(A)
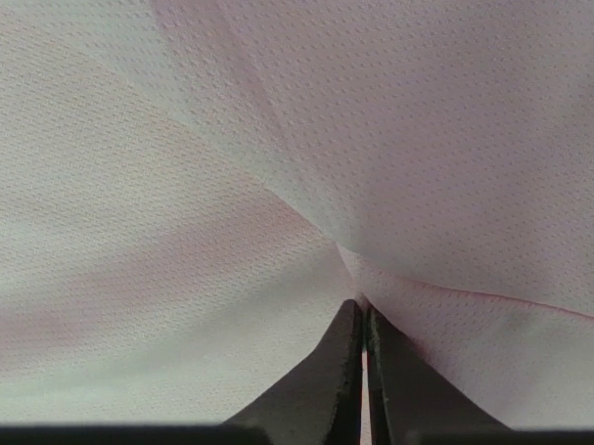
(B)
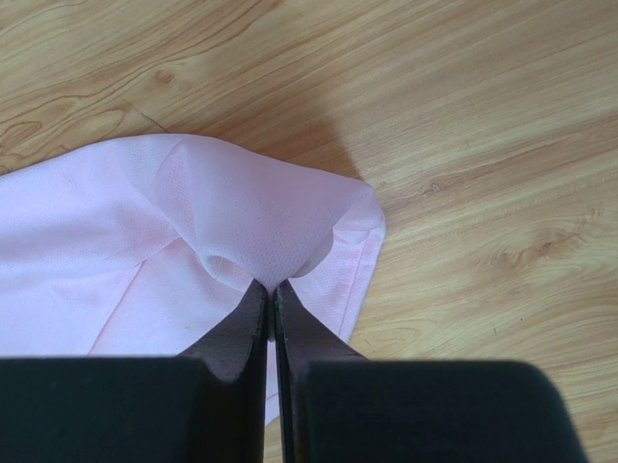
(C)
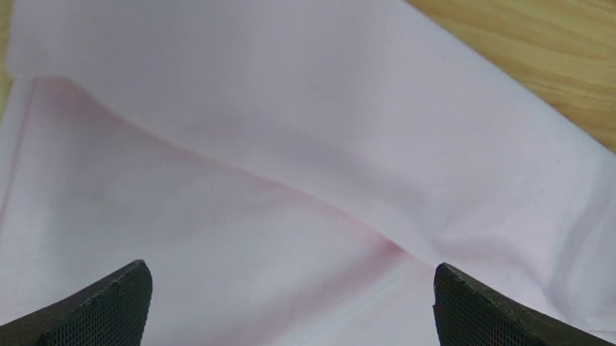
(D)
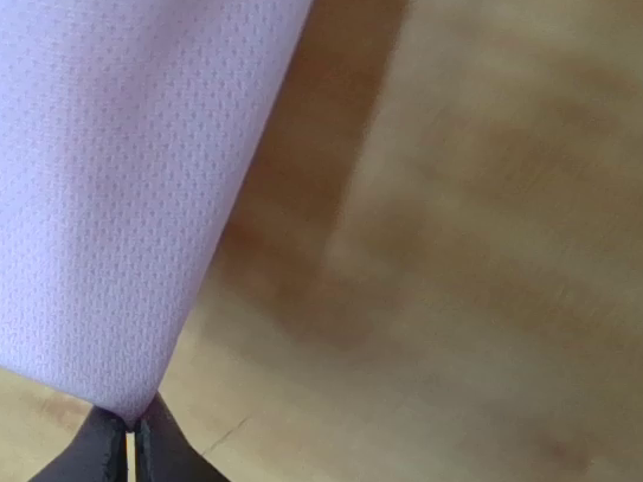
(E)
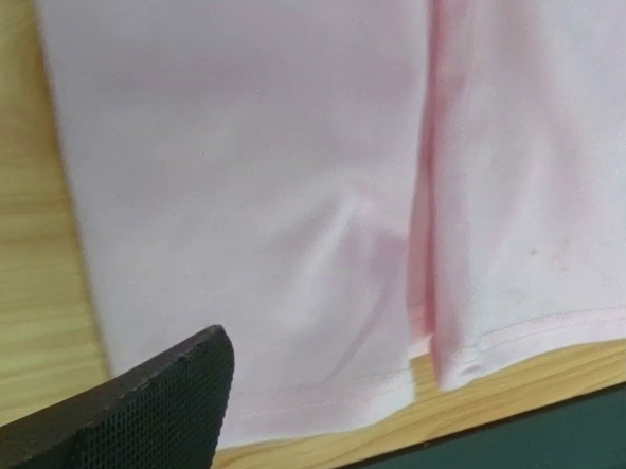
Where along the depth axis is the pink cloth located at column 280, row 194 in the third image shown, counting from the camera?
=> roughly 25.0 cm
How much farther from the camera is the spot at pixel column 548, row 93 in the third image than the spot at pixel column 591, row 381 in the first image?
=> 16.6 cm
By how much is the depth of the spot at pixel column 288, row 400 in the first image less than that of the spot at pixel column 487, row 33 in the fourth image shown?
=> 3.7 cm
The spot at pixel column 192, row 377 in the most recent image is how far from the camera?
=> roughly 13.0 cm
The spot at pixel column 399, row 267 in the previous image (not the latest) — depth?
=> roughly 14.2 cm
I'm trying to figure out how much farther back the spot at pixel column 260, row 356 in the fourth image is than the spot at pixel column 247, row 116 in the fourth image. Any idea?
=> roughly 3.2 cm
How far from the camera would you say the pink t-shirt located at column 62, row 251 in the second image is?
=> roughly 24.0 cm
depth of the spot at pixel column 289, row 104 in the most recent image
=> roughly 22.7 cm
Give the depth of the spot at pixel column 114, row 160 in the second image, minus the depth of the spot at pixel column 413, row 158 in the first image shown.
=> 10.5 cm
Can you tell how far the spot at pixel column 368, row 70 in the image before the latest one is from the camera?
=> roughly 13.0 cm
